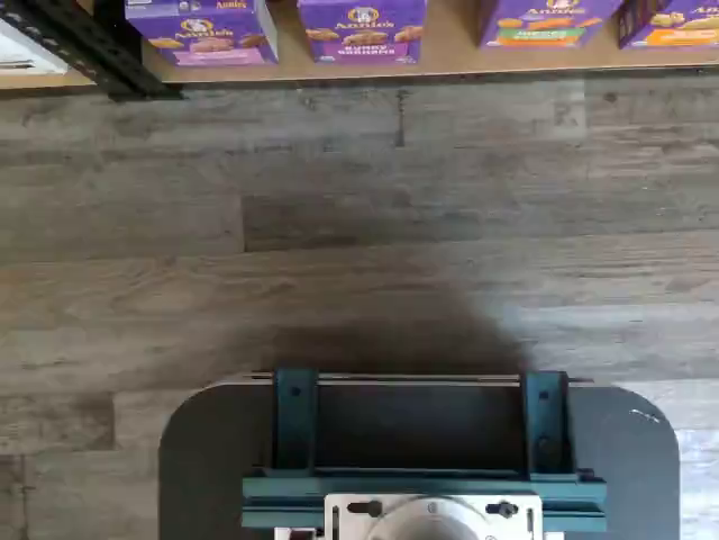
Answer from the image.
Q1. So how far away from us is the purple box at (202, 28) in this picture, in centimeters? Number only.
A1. 76.4

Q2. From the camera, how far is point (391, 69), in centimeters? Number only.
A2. 92.2

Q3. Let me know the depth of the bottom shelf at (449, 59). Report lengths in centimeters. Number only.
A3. 92.3

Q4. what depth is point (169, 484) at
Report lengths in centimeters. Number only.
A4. 66.6

